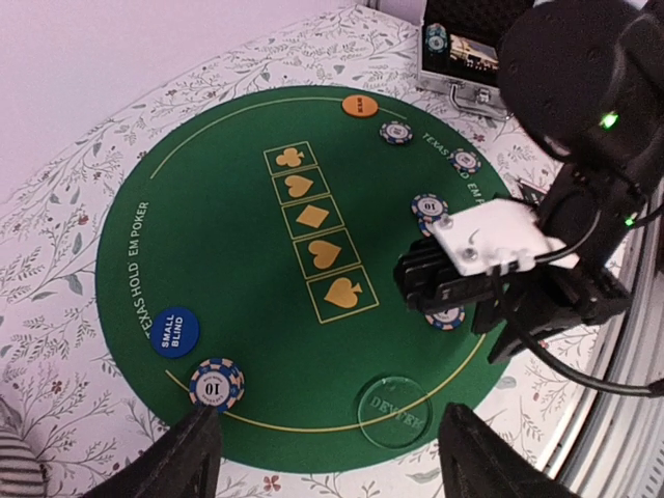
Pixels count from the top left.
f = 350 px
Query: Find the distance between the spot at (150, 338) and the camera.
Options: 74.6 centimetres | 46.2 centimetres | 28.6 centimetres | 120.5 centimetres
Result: 28.6 centimetres
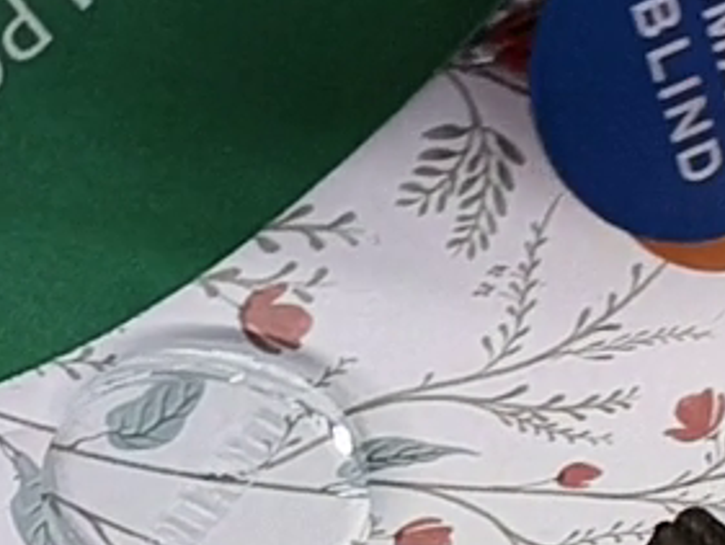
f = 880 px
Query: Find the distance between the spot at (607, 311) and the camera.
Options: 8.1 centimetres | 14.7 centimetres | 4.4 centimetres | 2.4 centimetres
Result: 14.7 centimetres
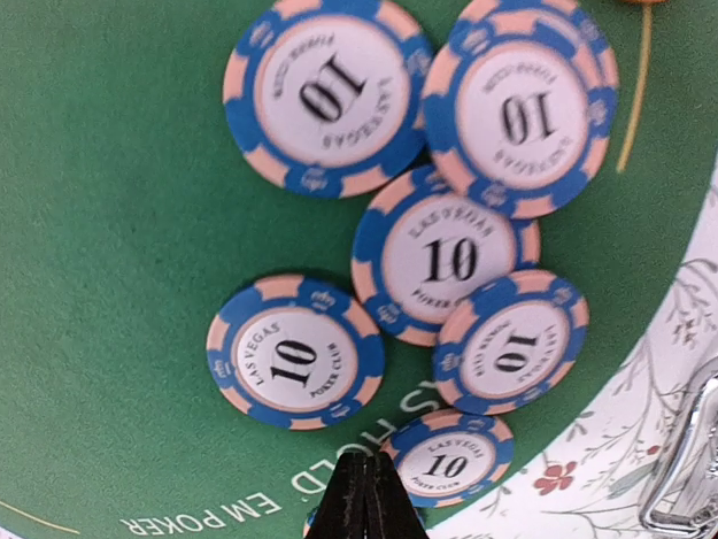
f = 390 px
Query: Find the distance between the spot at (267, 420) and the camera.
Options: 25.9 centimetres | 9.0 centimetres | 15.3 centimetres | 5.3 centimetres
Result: 9.0 centimetres
